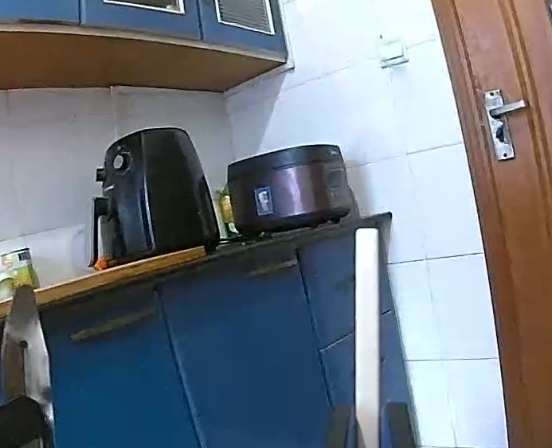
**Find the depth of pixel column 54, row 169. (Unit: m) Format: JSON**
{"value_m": 1.184}

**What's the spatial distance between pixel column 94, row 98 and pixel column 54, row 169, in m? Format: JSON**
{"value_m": 0.249}

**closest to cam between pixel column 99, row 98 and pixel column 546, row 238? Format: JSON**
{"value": "pixel column 546, row 238"}

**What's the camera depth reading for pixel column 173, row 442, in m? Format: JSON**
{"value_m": 0.735}

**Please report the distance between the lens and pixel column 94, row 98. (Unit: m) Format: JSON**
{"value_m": 1.302}

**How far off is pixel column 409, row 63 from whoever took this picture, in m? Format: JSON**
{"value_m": 1.277}

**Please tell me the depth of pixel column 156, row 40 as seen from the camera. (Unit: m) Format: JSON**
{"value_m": 1.120}

